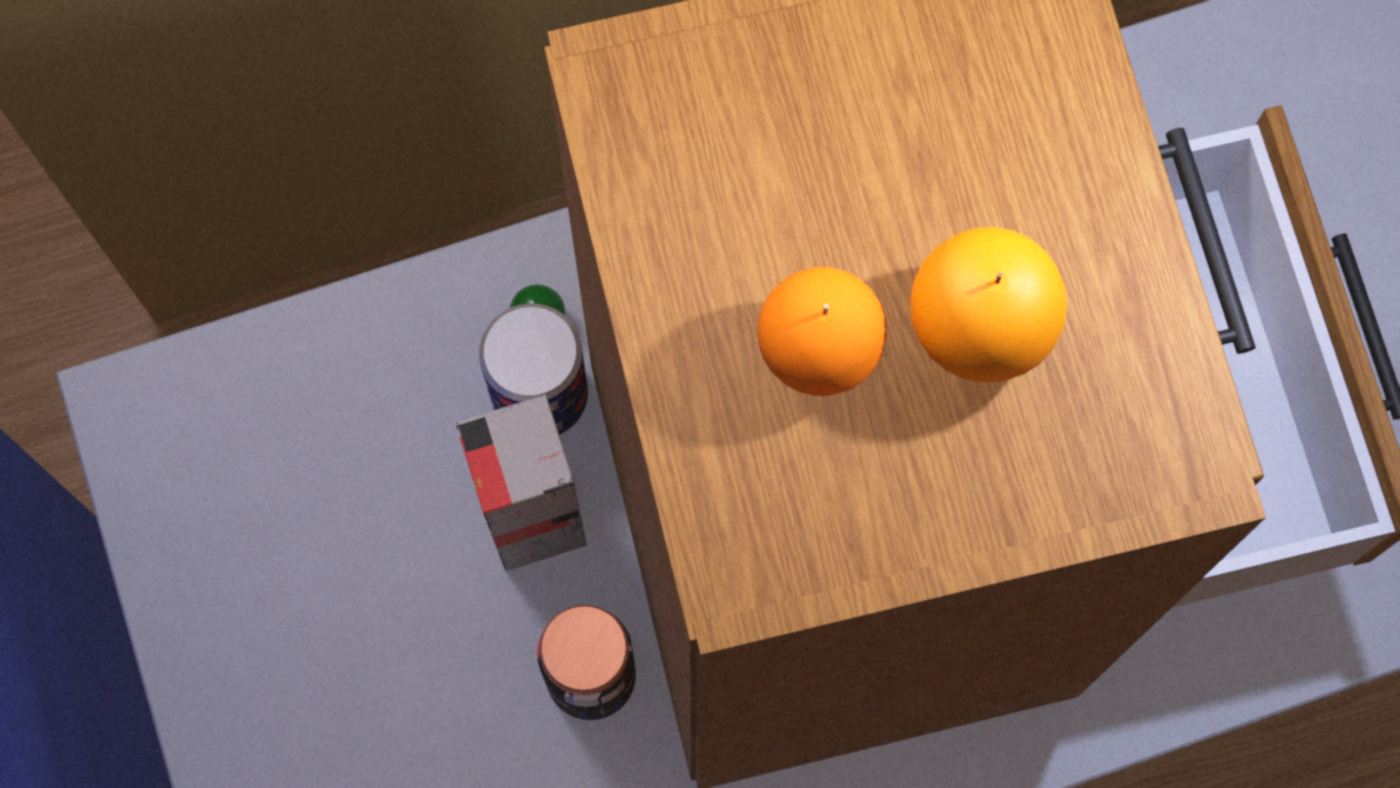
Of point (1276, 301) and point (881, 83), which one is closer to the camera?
point (881, 83)

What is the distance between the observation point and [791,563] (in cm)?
111.6

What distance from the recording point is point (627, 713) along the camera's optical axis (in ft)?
5.471

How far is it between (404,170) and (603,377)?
3.032 ft

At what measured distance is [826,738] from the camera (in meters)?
1.542

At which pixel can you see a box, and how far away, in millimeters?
(523, 482), 1523 millimeters

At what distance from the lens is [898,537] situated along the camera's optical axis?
1.120m

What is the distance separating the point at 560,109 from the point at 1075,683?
630 mm

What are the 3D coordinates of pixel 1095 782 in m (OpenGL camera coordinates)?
(0.413, -0.406, -2.383)

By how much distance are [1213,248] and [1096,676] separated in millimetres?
436

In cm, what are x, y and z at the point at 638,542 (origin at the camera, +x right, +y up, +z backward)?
(-4.2, -10.3, -157.6)

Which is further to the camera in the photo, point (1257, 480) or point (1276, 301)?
point (1276, 301)

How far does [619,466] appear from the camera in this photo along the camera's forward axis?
1.605m

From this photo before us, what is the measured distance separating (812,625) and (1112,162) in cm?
28.9

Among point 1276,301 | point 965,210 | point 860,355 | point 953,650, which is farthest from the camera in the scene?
point 1276,301

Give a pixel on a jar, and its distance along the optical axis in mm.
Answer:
(587, 662), 1557 mm

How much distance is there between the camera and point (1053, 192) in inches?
46.10

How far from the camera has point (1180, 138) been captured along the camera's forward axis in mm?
1257

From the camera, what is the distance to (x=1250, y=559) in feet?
4.733
